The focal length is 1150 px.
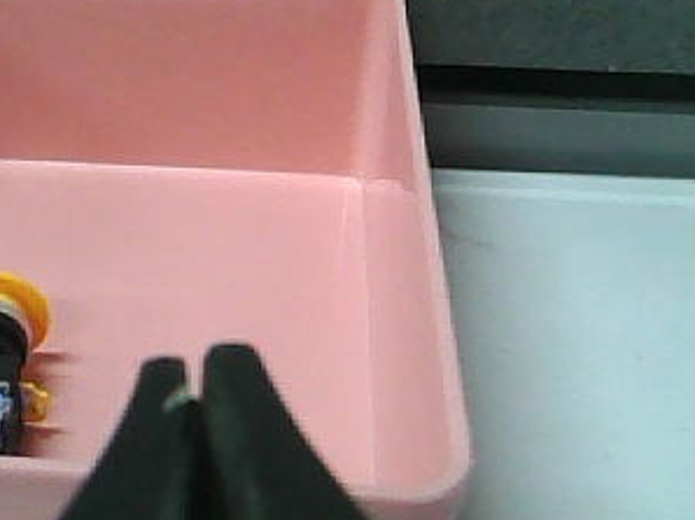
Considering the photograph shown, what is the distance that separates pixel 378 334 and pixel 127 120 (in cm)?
18.4

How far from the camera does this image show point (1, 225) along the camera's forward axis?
488 mm

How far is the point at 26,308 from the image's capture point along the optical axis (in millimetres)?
396

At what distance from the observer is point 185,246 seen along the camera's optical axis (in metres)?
0.485

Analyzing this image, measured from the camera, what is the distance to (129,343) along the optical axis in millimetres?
424

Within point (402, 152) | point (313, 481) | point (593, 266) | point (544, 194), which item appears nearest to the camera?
point (313, 481)

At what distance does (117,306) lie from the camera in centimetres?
44.4

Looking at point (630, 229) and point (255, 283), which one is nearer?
point (255, 283)

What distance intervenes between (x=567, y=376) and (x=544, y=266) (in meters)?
0.072

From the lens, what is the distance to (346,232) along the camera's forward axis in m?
0.503

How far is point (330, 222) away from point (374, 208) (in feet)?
0.115

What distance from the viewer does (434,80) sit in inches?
21.66

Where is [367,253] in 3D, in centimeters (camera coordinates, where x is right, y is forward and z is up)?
(0.8, 48.2, 0.3)

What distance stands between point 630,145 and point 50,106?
275mm

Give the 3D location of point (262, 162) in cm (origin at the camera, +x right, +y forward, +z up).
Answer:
(-3.9, 53.9, 4.6)

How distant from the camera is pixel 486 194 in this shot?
54.5 cm

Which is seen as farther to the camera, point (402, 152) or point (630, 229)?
point (630, 229)

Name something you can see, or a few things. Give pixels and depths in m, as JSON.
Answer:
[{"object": "pink bin", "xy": [155, 82], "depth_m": 0.516}]
